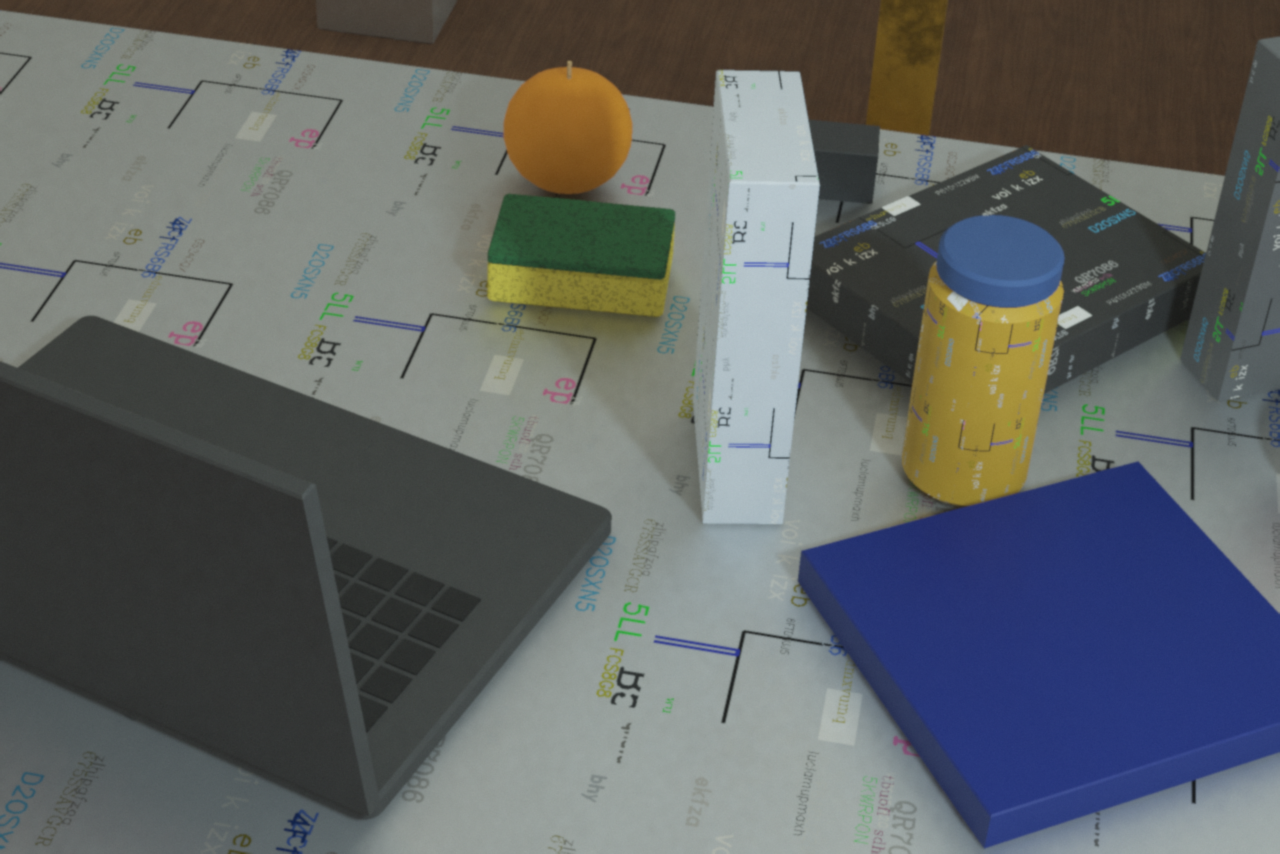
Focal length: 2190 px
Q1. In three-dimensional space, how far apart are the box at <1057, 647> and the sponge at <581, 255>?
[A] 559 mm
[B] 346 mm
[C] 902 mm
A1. [B]

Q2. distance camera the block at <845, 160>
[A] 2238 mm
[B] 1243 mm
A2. [B]

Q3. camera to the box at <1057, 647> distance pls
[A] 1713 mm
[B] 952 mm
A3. [B]

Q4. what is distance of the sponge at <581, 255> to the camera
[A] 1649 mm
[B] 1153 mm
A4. [B]

